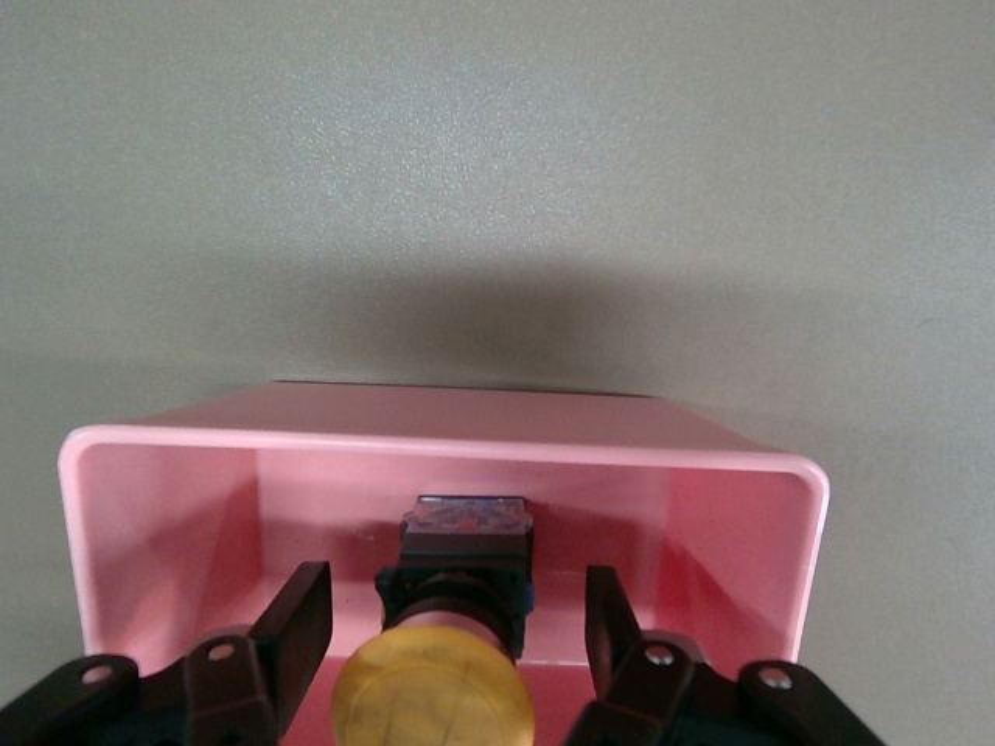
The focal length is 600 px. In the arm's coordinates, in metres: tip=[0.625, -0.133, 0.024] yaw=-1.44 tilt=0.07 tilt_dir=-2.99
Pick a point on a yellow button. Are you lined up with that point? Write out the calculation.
Yellow button: at (432, 700)
Spot straight below the gripper: (466, 544)
Offset right in the image: about -0.002 m
Offset up in the image: about 0.011 m, ignoring height (the point only appears below the landing spot because of the viewpoint)
Image right, in the arm's axes = (cos(yaw), sin(yaw)) = (cos(-1.44), sin(-1.44)) = (0.130, -0.991)
Image up, in the arm's axes = (-sin(yaw), cos(yaw)) = (0.991, 0.130)
Move = offset right * image right + offset up * image up = -0.002 * (0.130, -0.991) + 0.011 * (0.991, 0.130) = (0.011, 0.003) m
New position = tip + move = (0.625, -0.133) + (0.011, 0.003) = (0.636, -0.130) m
Length of the move = sqrt(0.011^2 + 0.003^2) = 0.011 m
Lined up (within 0.02 m)? 0.011 < 0.02, so yes
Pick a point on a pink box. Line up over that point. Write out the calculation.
Pink box: at (468, 442)
Spot straight below the gripper: (466, 544)
Offset right in the image: about 0.005 m
Offset up in the image: about 0.056 m
Image right, in the arm's axes = (cos(yaw), sin(yaw)) = (cos(-1.44), sin(-1.44)) = (0.130, -0.991)
Image up, in the arm's axes = (-sin(yaw), cos(yaw)) = (0.991, 0.130)
Move = offset right * image right + offset up * image up = 0.005 * (0.130, -0.991) + 0.056 * (0.991, 0.130) = (0.056, 0.002) m
New position = tip + move = (0.625, -0.133) + (0.056, 0.002) = (0.681, -0.131) m
Length of the move = sqrt(0.056^2 + 0.002^2) = 0.056 m
Lined up to begin with (within 0.02 m)? 0.056 >= 0.02, so no
